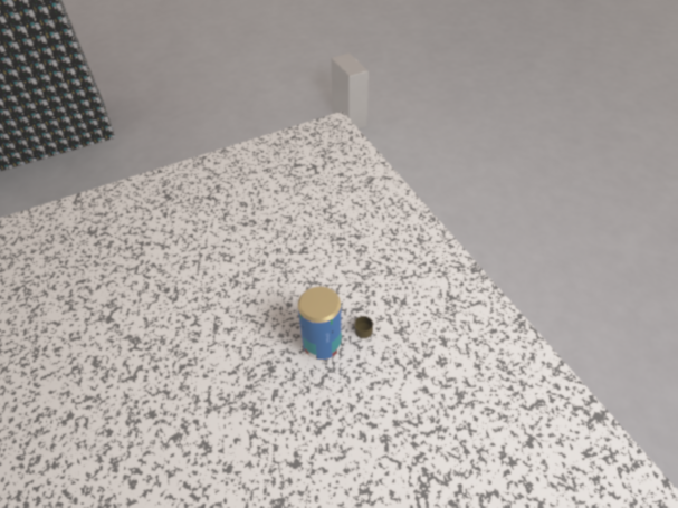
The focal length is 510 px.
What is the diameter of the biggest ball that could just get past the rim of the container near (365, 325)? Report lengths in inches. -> 1.2 in
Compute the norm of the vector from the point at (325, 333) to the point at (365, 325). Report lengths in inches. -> 4.9 in
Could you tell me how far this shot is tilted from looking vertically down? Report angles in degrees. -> 40 degrees
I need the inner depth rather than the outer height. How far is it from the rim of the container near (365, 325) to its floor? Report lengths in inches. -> 0.8 in
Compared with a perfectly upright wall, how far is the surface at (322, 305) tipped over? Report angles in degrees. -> 90 degrees
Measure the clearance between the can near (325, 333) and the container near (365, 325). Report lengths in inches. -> 1.0 in
